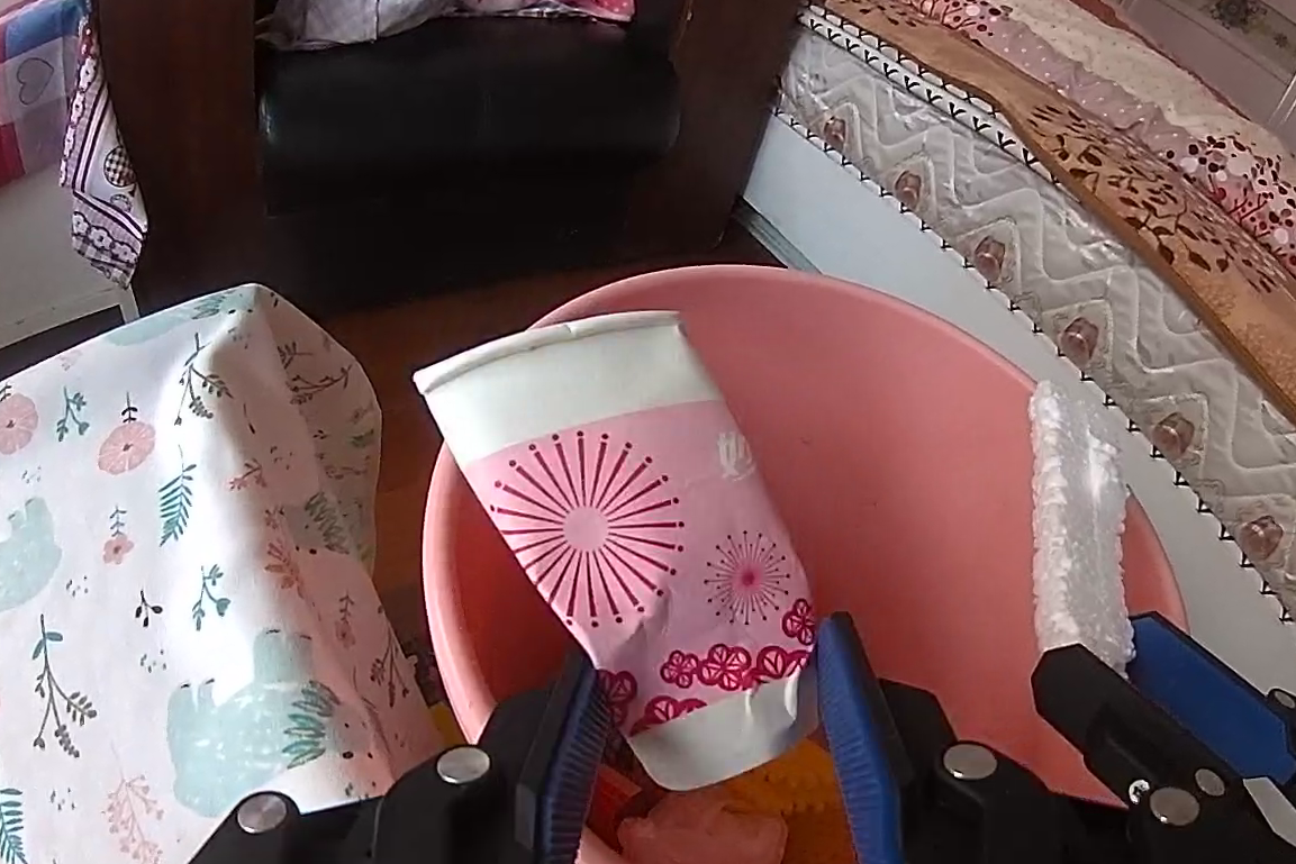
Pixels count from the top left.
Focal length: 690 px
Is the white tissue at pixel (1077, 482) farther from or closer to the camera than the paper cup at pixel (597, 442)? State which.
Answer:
farther
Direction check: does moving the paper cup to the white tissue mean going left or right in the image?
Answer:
right
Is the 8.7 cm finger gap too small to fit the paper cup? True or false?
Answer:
false
